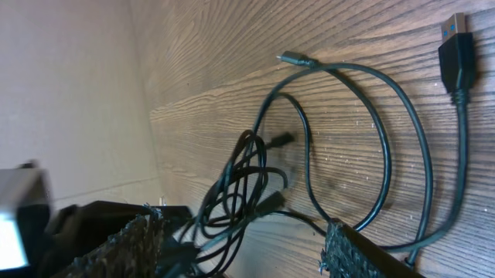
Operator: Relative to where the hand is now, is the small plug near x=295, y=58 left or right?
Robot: Right.
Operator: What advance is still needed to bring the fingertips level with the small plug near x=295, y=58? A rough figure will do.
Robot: 7 inches.
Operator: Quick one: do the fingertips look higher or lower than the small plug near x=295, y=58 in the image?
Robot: Lower.
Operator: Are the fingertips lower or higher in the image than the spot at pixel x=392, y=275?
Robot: Higher.
